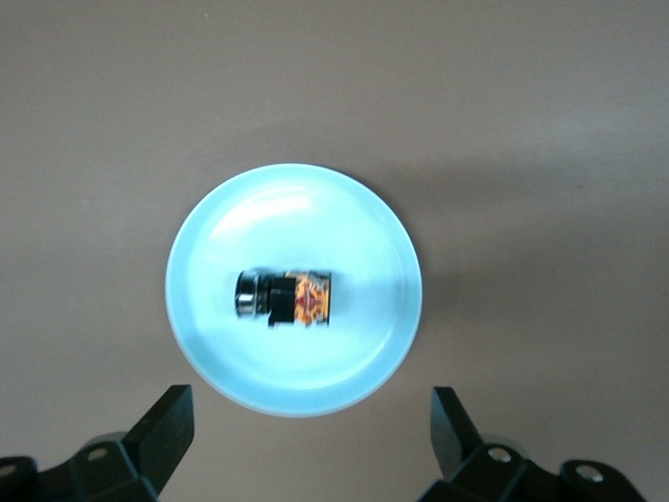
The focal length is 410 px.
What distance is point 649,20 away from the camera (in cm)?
27.4

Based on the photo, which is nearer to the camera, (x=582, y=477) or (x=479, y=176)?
(x=582, y=477)

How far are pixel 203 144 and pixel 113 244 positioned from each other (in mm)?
104

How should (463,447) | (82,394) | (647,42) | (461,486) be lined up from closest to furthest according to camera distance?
(461,486) < (463,447) < (647,42) < (82,394)

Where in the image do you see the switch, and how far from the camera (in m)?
[298,298], 0.283 m

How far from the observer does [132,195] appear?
30.4 centimetres

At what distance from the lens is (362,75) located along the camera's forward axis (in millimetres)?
286

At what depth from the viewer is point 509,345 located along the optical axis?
0.31m

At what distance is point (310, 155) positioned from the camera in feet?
0.97

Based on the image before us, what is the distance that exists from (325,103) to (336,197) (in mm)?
68

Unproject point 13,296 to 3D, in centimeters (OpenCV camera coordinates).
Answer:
(-25.8, 3.3, 31.8)

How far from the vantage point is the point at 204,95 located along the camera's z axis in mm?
292

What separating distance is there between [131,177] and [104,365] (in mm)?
153

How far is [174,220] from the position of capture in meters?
0.31

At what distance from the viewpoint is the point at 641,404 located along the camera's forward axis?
31.2 cm

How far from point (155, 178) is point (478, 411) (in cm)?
30.7

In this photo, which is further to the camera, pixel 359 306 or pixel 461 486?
pixel 359 306

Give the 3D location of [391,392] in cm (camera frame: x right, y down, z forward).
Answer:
(4.2, 10.8, 31.9)
